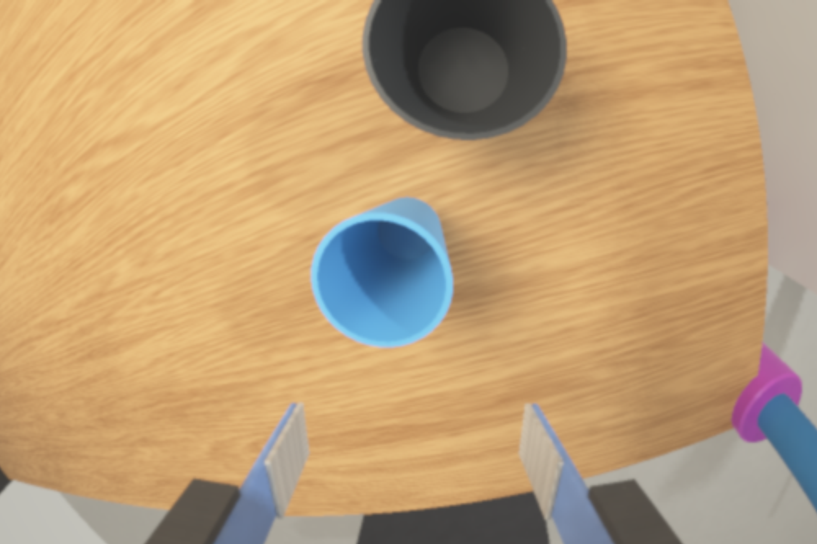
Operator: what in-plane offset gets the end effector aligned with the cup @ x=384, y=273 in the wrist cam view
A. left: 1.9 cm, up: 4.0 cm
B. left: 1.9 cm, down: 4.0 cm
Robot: A.
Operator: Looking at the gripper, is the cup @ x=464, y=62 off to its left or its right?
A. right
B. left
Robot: A.
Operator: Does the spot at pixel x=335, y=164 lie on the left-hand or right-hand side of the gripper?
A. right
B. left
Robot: B.
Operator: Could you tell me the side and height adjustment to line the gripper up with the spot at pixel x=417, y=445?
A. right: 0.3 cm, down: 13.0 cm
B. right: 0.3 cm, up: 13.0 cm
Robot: A.
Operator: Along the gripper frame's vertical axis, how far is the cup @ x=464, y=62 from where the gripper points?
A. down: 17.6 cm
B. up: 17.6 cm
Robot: B.
